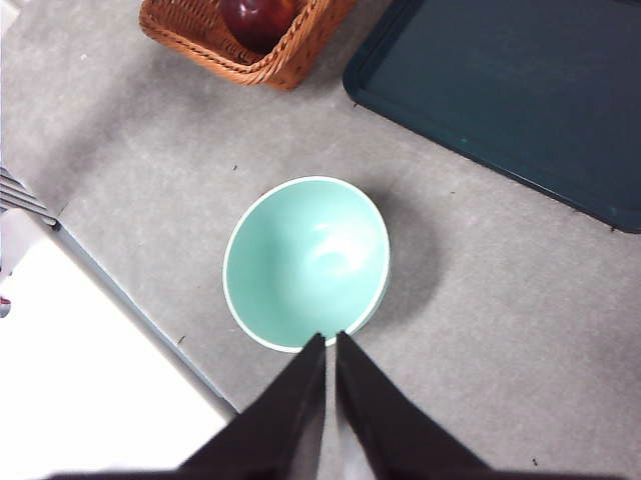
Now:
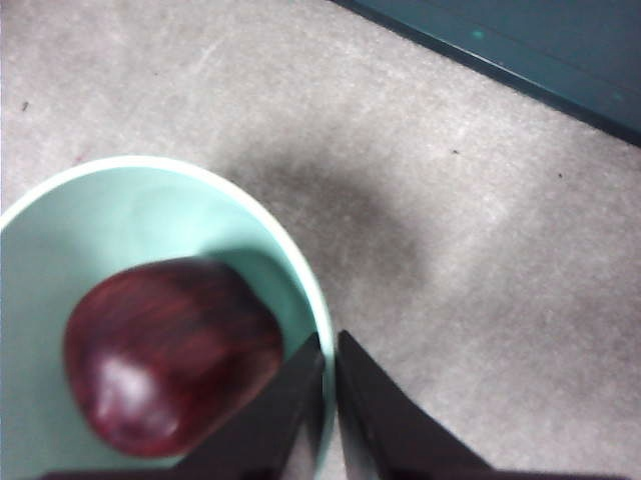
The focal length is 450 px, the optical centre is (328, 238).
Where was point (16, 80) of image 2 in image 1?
[232, 155]
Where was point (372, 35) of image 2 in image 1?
[416, 139]
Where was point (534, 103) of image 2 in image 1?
[490, 171]
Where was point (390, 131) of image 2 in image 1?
[422, 182]
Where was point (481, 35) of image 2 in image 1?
[465, 140]
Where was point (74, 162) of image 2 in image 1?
[260, 195]
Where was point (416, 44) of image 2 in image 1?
[436, 144]
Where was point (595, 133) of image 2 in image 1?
[518, 185]
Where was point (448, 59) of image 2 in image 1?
[452, 151]
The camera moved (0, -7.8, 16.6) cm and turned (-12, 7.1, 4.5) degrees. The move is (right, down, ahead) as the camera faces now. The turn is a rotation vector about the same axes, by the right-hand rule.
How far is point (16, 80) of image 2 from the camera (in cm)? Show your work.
In image 1: (232, 155)
Lens distortion: small
Without the rotation = (232, 155) rotated by (12, -7.1, -4.5) degrees = (152, 58)
Shift in x = 152 - 16 = 136 px
Pixels from centre = 152 - 328 = -176 px
Depth = (focal length · move right - pixels from centre · move ahead) / shift = (450 · 0 - (-176) · 16.6) / 136 = (0 - (-2921.6)) / 136 = 2921.6 / 136 = 21.5 cm
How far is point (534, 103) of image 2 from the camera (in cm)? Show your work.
In image 1: (490, 171)
Lens distortion: small
Without the rotation = (490, 171) rotated by (12, -7.1, -4.5) degrees = (427, 63)
Shift in x = 427 - 534 = -107 px
Pixels from centre = 427 - 328 = 99 px
Depth = (focal length · move right - pixels from centre · move ahead) / shift = (450 · 0 - 99 · 16.6) / (-107) = (0 - 1643.4) / (-107) = -1643.4 / (-107) = 15.4 cm
